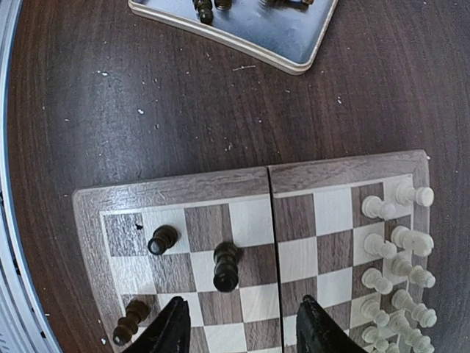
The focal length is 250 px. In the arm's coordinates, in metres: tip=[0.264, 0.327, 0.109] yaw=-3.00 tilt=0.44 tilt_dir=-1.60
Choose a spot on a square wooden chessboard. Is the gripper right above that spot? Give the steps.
Square wooden chessboard: pixel (296, 222)
Where the gripper would land: (238, 284)
Error right in the picture ≈ 0.042 m
Error up in the picture ≈ 0.023 m
Picture right, in the arm's axes = (cos(yaw), sin(yaw)) = (cos(-3.00), sin(-3.00)) = (-0.990, -0.141)
Picture up, in the arm's axes = (-sin(yaw), cos(yaw)) = (0.141, -0.990)
Move = error right × picture right + error up × picture up = 0.042 × (-0.990, -0.141) + 0.023 × (0.141, -0.990) = (-0.038, -0.029) m
New position = tip + move = (0.264, 0.327) + (-0.038, -0.029) = (0.226, 0.298) m
Distance to move = √((-0.038)² + (-0.029)²) = 0.048 m
Lined up (within 0.02 m)? 0.048 ≥ 0.02, so no
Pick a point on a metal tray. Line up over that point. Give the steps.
Metal tray: pixel (281, 34)
Where the gripper would land: (238, 284)
Error right in the picture ≈ 0.043 m
Error up in the picture ≈ 0.173 m
Picture right, in the arm's axes = (cos(yaw), sin(yaw)) = (cos(-3.00), sin(-3.00)) = (-0.990, -0.141)
Picture up, in the arm's axes = (-sin(yaw), cos(yaw)) = (0.141, -0.990)
Move = error right × picture right + error up × picture up = 0.043 × (-0.990, -0.141) + 0.173 × (0.141, -0.990) = (-0.018, -0.177) m
New position = tip + move = (0.264, 0.327) + (-0.018, -0.177) = (0.246, 0.150) m
Distance to move = √((-0.018)² + (-0.177)²) = 0.178 m
Already lined up (within 0.02 m)? 0.178 ≥ 0.02, so no
